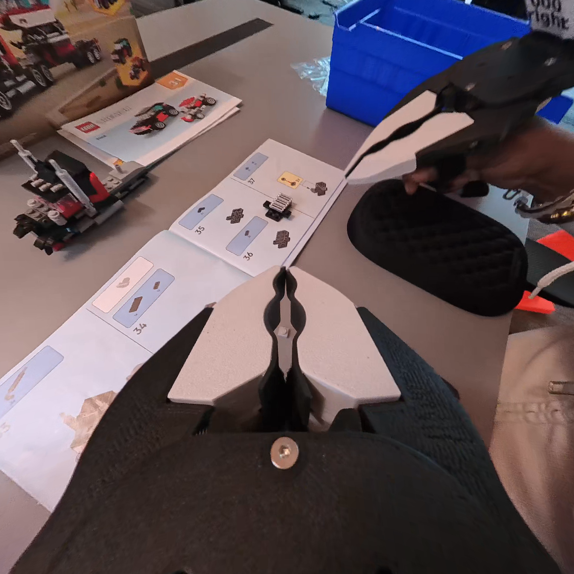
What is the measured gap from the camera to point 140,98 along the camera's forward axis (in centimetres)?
34.0

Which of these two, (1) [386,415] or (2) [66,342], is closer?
(1) [386,415]

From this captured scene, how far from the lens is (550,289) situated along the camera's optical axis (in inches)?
13.76

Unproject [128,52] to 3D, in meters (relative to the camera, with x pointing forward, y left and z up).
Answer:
(0.317, 0.208, 0.309)

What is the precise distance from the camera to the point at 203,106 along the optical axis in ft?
1.138

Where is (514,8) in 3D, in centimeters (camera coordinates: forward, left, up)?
(131.6, -124.6, 152.3)

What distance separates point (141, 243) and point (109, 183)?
74 mm

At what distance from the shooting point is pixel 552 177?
203 millimetres

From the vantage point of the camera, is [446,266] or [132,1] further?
[132,1]

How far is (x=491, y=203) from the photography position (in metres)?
0.311

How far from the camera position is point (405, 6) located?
1.254 feet

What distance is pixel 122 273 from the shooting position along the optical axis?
21.6 cm

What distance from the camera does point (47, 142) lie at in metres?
0.286

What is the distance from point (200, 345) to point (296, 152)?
12.41 inches

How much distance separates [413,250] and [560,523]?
200 millimetres

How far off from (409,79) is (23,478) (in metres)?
0.511

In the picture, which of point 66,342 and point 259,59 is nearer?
point 66,342

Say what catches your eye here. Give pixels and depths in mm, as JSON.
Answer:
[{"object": "black padded case", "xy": [435, 248], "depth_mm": 240}, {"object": "blue bin", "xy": [403, 62], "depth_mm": 288}, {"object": "open instruction booklet", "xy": [192, 273], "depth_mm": 223}, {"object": "black plate", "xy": [274, 213], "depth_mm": 264}]
